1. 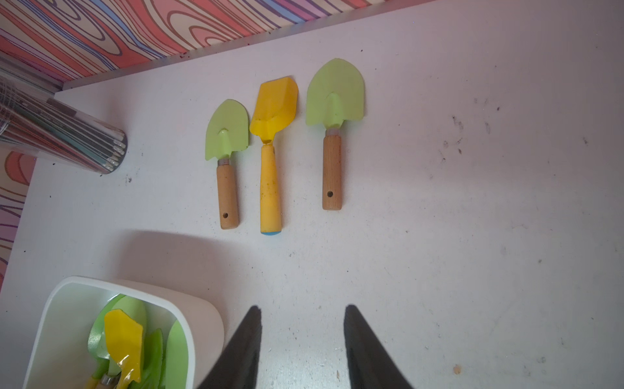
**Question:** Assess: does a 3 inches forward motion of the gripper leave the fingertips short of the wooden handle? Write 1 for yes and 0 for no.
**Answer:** 1

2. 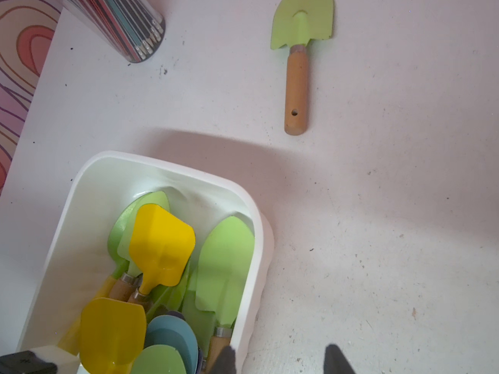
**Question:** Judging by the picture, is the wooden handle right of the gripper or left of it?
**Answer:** right

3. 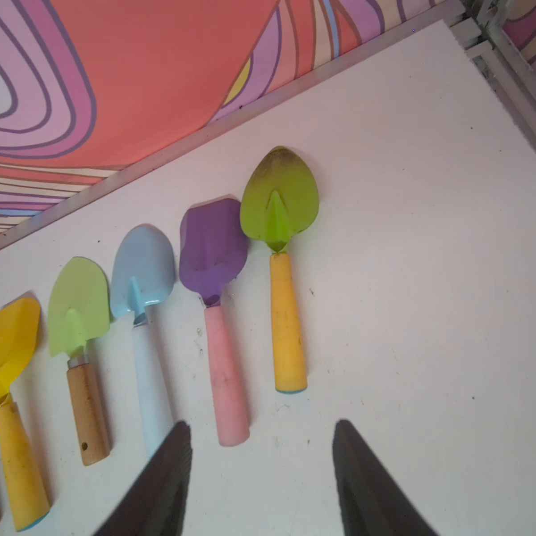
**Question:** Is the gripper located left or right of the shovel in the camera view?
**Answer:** right

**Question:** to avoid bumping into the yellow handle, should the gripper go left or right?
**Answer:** left

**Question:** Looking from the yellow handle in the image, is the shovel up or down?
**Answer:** up

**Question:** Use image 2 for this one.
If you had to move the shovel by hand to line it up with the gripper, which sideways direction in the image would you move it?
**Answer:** right

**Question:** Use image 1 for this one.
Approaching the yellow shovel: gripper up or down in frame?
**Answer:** up

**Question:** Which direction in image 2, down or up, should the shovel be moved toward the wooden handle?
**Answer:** up

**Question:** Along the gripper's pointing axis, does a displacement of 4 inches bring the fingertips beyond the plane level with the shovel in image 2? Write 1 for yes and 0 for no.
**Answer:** 0

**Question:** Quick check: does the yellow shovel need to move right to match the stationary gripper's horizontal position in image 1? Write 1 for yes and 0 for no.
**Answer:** 1

